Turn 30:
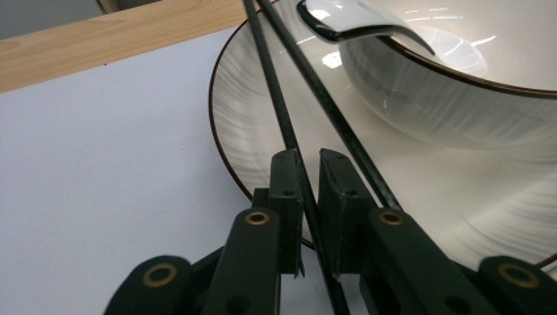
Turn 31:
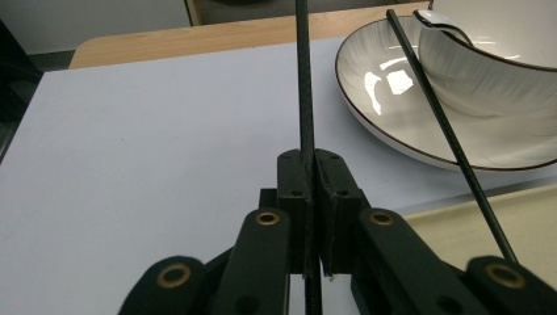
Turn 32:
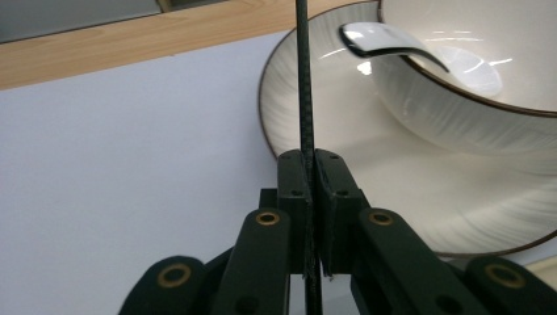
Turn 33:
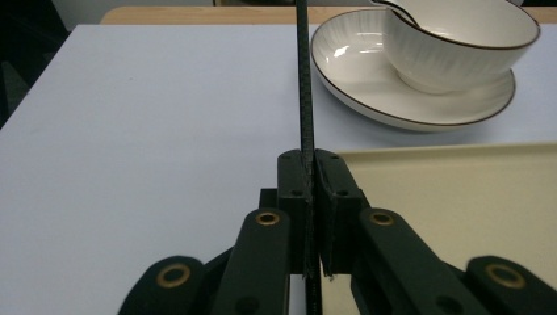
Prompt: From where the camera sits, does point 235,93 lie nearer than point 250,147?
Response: No.

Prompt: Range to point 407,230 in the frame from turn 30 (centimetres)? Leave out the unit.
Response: 6.5

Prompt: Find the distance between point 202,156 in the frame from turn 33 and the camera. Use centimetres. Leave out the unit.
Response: 21.8

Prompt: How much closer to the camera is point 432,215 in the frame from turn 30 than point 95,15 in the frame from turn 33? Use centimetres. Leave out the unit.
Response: 108.9

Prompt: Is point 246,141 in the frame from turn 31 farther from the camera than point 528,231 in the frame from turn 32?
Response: Yes.

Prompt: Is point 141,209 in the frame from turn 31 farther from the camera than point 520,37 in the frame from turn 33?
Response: No.

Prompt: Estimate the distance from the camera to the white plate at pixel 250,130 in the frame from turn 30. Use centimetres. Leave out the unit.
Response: 14.6

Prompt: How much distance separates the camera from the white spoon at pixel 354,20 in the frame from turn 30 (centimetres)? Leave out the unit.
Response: 7.5

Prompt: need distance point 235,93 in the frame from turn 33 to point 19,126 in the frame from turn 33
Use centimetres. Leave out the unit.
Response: 17.9

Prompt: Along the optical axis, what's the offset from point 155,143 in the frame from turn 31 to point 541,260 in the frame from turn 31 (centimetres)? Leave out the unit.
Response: -5.8

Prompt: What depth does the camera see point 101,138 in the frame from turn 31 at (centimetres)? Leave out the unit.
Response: 22.4

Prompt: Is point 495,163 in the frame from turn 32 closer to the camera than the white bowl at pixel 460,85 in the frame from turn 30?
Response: No.

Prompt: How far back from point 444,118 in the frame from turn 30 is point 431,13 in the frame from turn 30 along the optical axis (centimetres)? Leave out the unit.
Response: 5.2

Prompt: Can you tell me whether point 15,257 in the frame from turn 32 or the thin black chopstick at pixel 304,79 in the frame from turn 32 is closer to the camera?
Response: thin black chopstick at pixel 304,79 in the frame from turn 32

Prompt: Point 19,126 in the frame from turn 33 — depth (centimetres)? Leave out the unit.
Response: 23.1

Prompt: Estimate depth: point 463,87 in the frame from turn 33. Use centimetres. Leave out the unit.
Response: 22.9

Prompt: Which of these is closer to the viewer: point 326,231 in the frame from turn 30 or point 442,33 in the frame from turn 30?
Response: point 326,231 in the frame from turn 30

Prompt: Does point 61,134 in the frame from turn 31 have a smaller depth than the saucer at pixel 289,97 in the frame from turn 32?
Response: No.

